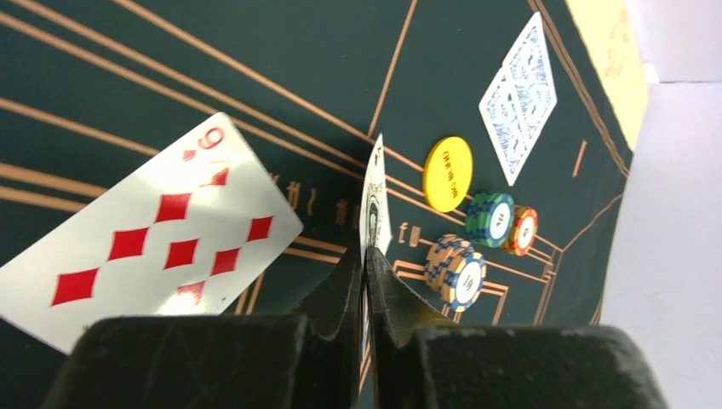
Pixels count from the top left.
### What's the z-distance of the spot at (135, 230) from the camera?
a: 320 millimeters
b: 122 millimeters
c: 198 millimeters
b

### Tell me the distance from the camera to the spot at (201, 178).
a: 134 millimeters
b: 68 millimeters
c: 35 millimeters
a

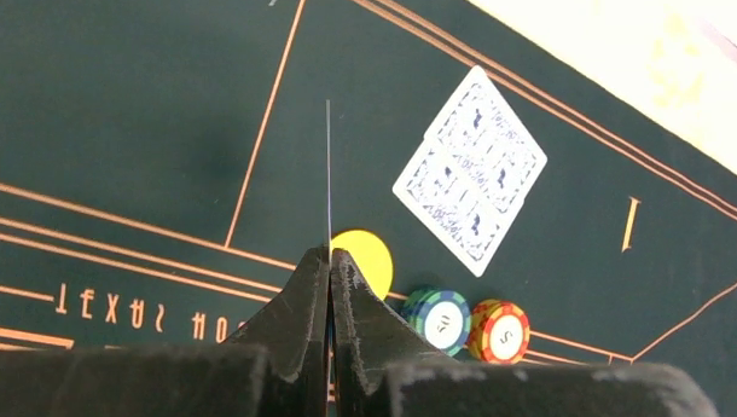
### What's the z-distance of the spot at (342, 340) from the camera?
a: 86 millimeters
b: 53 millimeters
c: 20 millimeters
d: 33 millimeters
a

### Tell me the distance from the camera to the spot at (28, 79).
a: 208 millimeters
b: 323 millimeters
a

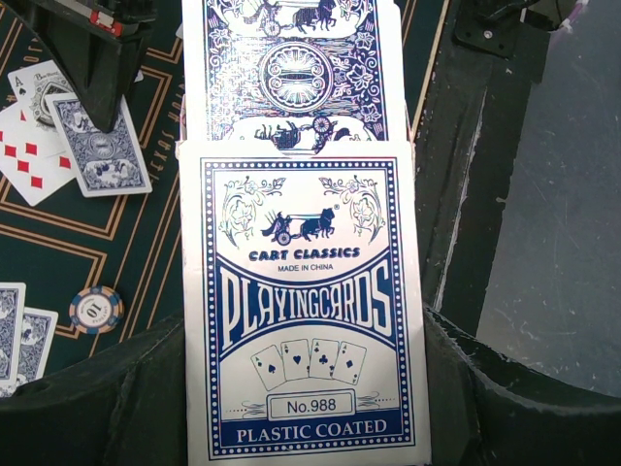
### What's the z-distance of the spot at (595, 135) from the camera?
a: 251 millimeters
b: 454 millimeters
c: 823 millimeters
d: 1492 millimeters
b

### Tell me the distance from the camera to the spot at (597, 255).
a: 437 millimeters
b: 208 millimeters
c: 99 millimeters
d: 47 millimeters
a

